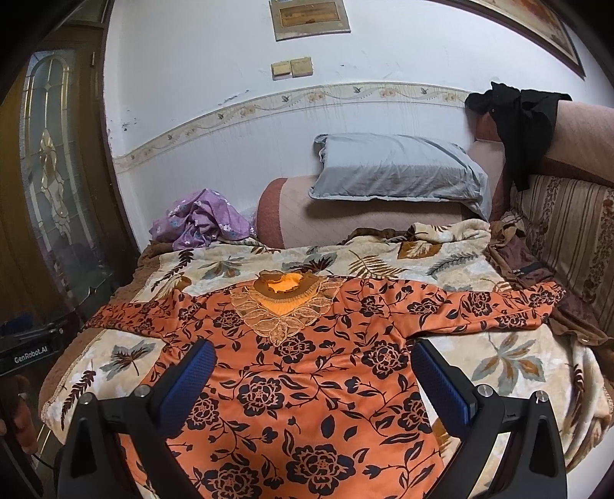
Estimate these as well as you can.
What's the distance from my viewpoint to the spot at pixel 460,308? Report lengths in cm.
About 36.8 centimeters from the camera.
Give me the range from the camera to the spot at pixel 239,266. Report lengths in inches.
Somewhere near 27.3 inches.
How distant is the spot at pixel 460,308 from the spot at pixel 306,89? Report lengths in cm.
approx 95.7 centimeters
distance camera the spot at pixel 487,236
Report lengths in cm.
I'd estimate 59.9 centimeters.
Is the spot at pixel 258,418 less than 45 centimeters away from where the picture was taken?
yes
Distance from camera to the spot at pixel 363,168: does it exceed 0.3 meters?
yes
